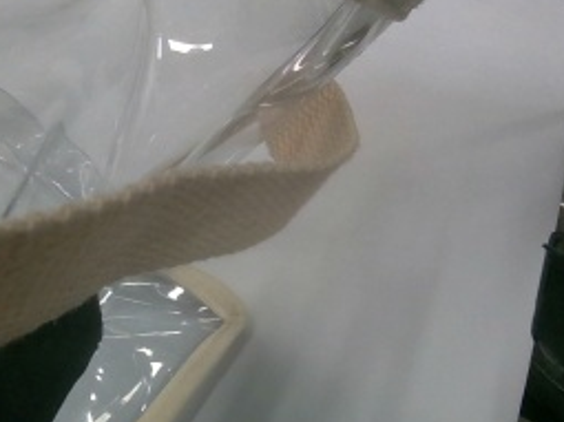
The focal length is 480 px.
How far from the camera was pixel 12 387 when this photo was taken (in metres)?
0.060

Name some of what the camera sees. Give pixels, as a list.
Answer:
- beige strap (129, 233)

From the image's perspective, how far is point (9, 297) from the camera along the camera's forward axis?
5.2 cm

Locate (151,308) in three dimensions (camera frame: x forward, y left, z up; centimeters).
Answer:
(18.4, 5.1, -3.8)

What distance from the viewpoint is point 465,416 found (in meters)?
0.179

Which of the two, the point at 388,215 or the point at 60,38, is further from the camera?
the point at 60,38

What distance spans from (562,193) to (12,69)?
34.7 centimetres

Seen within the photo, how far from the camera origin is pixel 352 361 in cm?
18.8

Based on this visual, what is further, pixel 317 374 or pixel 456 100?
pixel 456 100

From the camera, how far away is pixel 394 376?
0.186 m

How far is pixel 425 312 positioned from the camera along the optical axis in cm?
21.0

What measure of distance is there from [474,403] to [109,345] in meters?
0.139

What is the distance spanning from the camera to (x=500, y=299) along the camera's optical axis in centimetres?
22.1

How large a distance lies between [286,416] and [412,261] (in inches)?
3.88

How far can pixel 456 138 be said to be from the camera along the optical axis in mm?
310

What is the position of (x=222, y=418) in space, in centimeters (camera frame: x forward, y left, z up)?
(16.5, 2.1, -7.3)

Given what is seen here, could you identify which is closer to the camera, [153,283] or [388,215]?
[153,283]

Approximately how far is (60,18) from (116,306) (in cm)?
25.8
